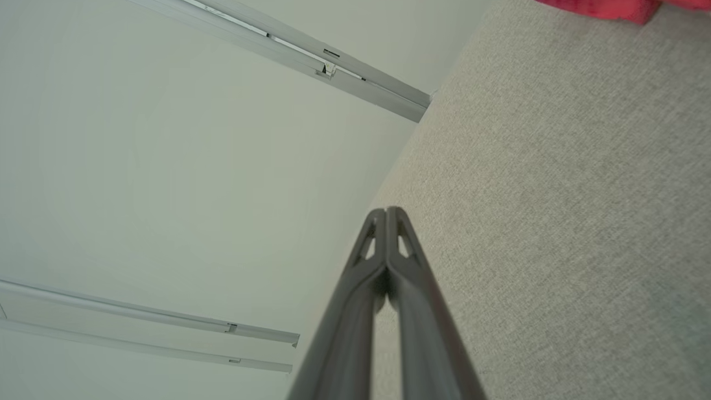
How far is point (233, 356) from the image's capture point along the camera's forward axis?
116.1cm

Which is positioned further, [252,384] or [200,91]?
[252,384]

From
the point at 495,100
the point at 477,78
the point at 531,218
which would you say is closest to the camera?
the point at 531,218

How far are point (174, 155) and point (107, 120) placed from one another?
15.8 cm

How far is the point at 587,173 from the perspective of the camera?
0.162 m

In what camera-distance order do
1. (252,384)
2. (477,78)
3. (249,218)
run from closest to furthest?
(477,78) < (249,218) < (252,384)

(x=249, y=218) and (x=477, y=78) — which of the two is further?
(x=249, y=218)

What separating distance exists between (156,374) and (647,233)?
4.520ft

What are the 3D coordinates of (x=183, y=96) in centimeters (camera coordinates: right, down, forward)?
(-38.4, -23.1, 72.5)

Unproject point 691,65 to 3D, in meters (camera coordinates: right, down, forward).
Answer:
(0.153, -0.062, 0.128)

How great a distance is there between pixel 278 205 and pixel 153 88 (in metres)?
0.401

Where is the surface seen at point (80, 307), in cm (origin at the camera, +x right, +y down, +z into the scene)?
(-93.7, 36.6, 111.1)

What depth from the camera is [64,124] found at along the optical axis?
0.755 metres

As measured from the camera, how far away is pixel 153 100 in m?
0.729

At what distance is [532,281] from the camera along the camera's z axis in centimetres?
17.6

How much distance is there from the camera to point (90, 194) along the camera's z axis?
2.858ft

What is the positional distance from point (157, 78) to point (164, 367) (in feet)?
3.092

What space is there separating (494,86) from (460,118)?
0.047 metres

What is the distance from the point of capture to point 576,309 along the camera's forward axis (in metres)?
0.149

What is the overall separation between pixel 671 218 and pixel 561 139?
0.077 meters

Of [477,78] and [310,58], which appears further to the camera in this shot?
[310,58]

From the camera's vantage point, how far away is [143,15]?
0.627 m

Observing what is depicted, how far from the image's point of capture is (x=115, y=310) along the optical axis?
1.125 m
